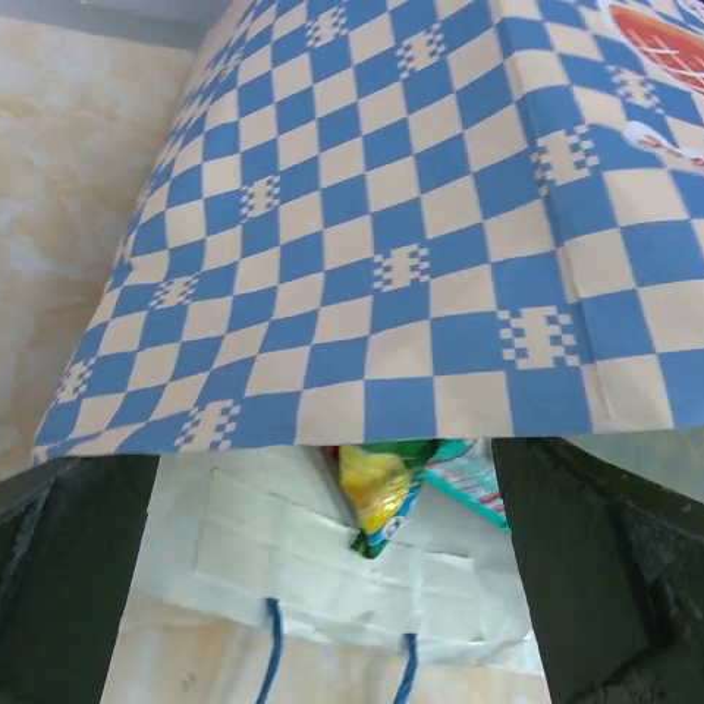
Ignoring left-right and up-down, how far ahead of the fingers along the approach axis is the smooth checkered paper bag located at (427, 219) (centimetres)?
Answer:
2.0 centimetres
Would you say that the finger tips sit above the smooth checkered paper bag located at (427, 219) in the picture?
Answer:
no
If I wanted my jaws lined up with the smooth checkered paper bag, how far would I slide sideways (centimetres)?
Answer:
2.1 centimetres right
